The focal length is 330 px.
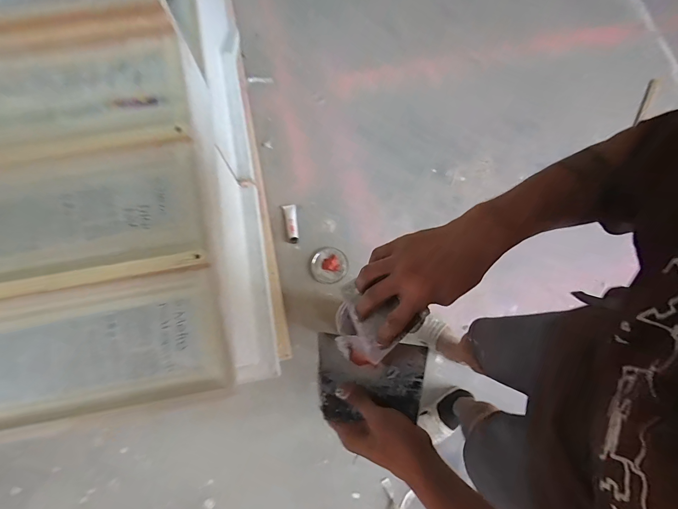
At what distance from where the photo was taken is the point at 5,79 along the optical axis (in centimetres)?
51.8

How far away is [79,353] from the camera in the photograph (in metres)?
0.482

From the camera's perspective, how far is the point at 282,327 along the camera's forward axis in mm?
1209

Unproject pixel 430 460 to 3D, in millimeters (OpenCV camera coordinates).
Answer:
(103, 233, 373)

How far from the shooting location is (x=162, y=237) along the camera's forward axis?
0.506 meters

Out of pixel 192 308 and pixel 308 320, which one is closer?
pixel 192 308

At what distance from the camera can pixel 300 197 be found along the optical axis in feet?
4.573

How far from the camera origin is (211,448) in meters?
1.170

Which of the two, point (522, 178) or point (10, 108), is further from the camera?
point (522, 178)

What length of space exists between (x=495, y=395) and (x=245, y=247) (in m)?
1.000

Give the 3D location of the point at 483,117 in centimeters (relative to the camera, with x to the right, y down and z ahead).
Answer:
(68.6, -65.3, 157.3)

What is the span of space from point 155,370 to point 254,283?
52.1cm

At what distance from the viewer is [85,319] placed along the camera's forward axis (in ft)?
1.587

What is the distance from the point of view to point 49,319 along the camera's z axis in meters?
0.480

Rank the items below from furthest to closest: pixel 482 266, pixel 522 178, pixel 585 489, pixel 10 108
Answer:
pixel 522 178 > pixel 10 108 > pixel 585 489 > pixel 482 266

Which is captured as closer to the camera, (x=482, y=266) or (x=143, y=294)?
(x=482, y=266)

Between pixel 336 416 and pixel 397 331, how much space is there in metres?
0.127

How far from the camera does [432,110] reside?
4.965 feet

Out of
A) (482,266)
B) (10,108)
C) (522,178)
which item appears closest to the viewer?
(482,266)

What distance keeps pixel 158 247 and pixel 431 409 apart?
1.060 meters

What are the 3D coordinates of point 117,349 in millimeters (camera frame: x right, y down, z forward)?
(-325, 140, 486)

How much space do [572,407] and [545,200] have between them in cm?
34.8

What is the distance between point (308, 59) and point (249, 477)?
70.95 inches
